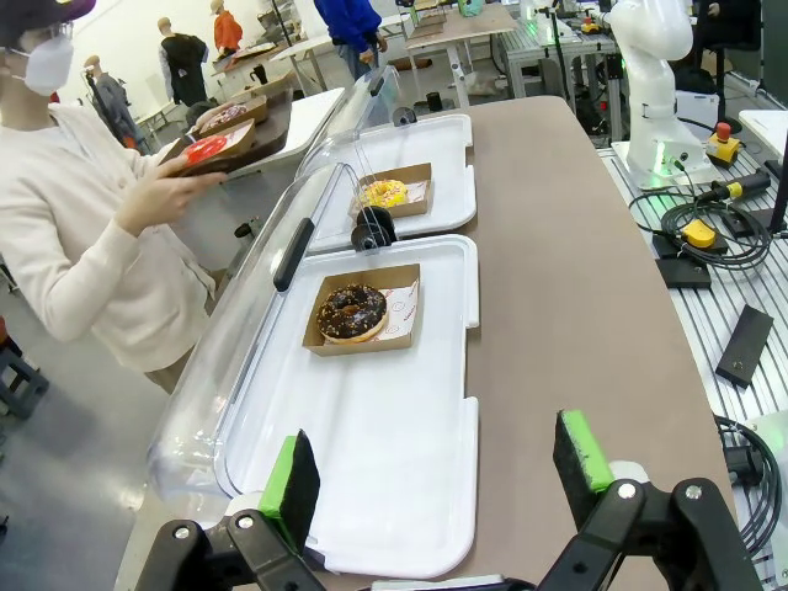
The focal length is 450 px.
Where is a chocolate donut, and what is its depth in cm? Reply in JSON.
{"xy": [353, 313], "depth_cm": 56.1}
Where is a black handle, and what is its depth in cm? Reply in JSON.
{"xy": [297, 246], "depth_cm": 39.3}
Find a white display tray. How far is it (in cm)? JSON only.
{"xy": [438, 140], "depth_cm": 91.3}
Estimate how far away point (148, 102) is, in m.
3.859
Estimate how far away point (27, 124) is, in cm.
48.9
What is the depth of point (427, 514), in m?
0.376
